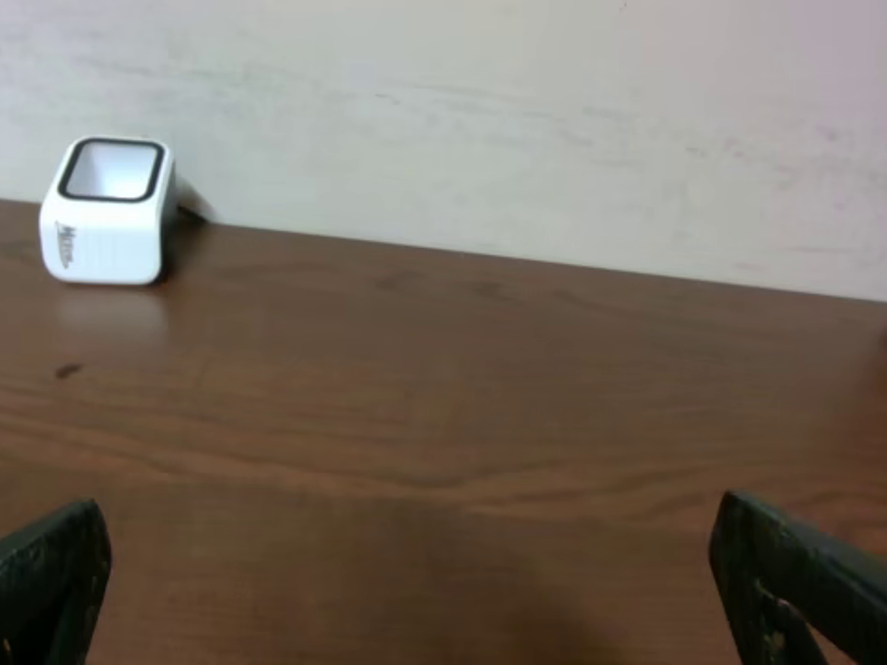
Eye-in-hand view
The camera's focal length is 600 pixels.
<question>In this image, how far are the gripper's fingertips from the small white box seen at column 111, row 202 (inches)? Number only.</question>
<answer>17.5</answer>
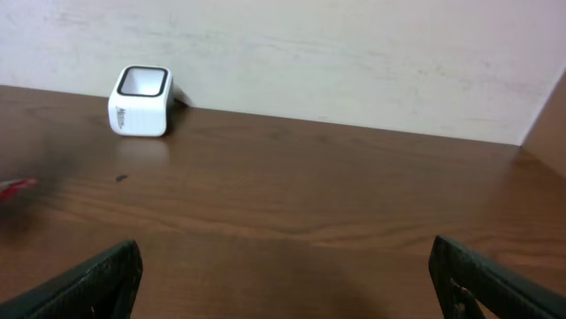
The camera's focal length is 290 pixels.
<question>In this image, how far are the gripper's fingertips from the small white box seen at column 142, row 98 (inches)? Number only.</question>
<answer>17.4</answer>
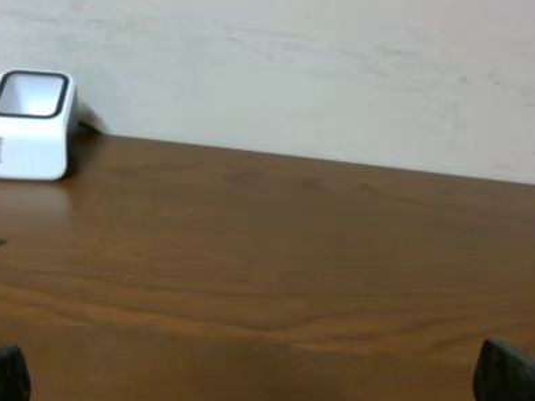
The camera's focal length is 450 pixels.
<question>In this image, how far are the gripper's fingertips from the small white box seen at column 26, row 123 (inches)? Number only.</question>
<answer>17.3</answer>
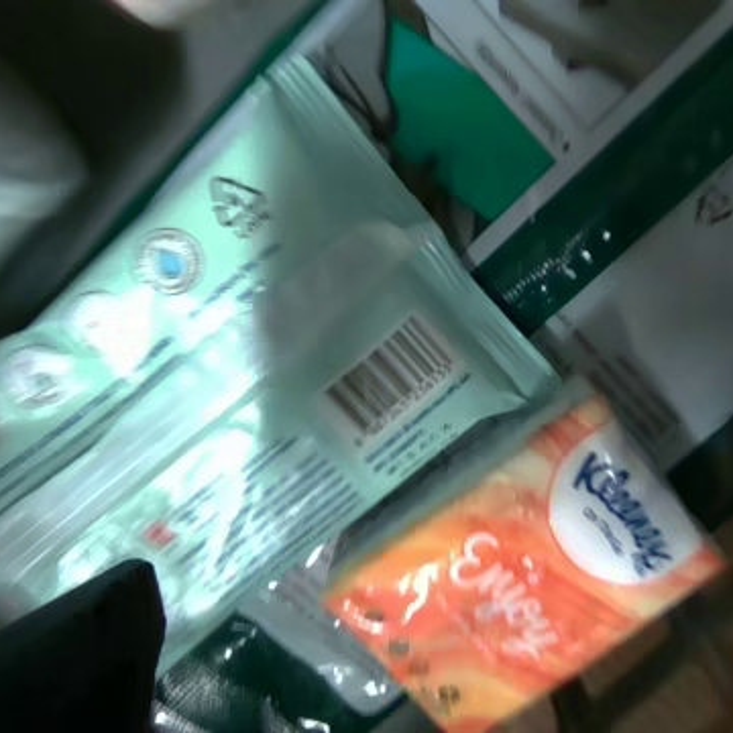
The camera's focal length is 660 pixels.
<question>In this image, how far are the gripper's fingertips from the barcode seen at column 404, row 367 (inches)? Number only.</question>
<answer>2.1</answer>
